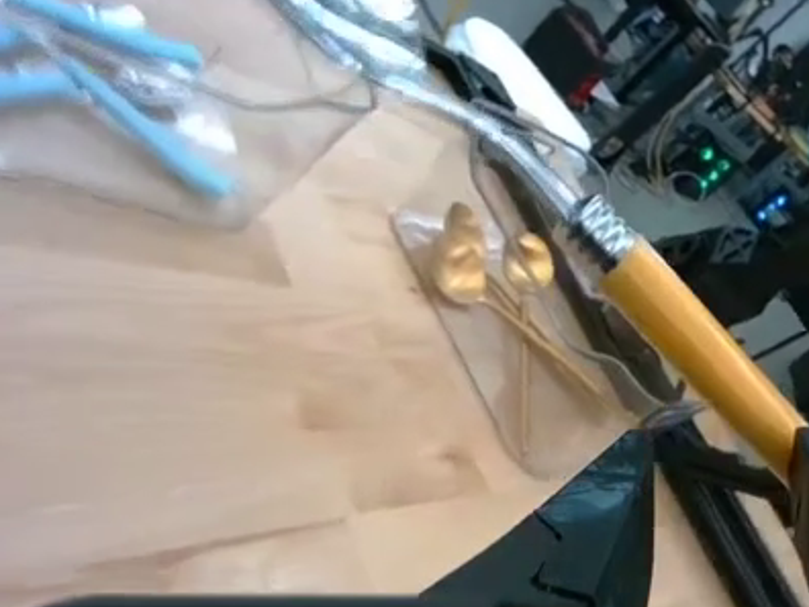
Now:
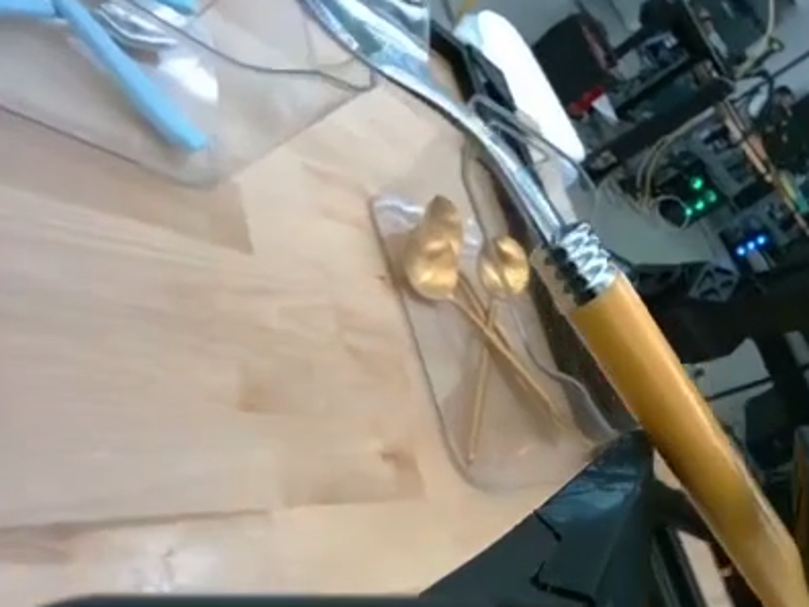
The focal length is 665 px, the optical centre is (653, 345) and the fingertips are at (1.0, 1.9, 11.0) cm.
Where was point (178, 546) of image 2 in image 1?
[270, 560]
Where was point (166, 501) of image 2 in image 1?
[248, 522]
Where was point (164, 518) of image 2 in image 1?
[252, 536]
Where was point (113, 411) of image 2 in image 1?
[190, 446]
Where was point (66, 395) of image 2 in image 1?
[147, 437]
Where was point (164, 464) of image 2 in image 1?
[243, 488]
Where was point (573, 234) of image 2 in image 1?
[588, 207]
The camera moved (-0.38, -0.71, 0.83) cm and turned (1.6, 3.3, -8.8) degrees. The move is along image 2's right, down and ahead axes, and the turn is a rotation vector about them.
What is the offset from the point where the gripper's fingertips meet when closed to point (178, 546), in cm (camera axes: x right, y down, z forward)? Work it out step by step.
In image 1: (270, 560)
Lens distortion: small
Without the rotation = (270, 560) rotated by (-1.6, -3.3, 8.8) degrees = (182, 522)
Disparity in y = 522 - 546 = -24 px
Pixels from centre = 522 - 345 = 177 px
Depth = (focal length * move down - pixels from centre * move ahead) / disparity = (665 * (-0.71) - 177 * 0.83) / (-24) = (-472.15 - 146.91) / (-24) = -619.06 / (-24) = 25.8 cm
Right of the camera ≈ -18.7 cm
Down from the camera ≈ 7.9 cm
From the fingertips = (right, down, depth) - fingertips = (-18.7, 7.9, 25.8) - (1.0, 1.9, 11.0) = (-19.7, 6.0, 14.8) cm
Between the fingers? no
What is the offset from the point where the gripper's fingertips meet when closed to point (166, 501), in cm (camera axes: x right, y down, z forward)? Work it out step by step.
In image 1: (248, 522)
Lens distortion: small
Without the rotation = (248, 522) rotated by (-1.6, -3.3, 8.8) degrees = (165, 479)
Disparity in y = 479 - 501 = -22 px
Pixels from centre = 479 - 345 = 134 px
Depth = (focal length * move down - pixels from centre * move ahead) / disparity = (665 * (-0.71) - 134 * 0.83) / (-22) = (-472.15 - 111.22) / (-22) = -583.37 / (-22) = 26.5 cm
Right of the camera ≈ -19.7 cm
Down from the camera ≈ 6.3 cm
From the fingertips = (right, down, depth) - fingertips = (-19.7, 6.3, 26.5) - (1.0, 1.9, 11.0) = (-20.7, 4.4, 15.5) cm
Between the fingers? no
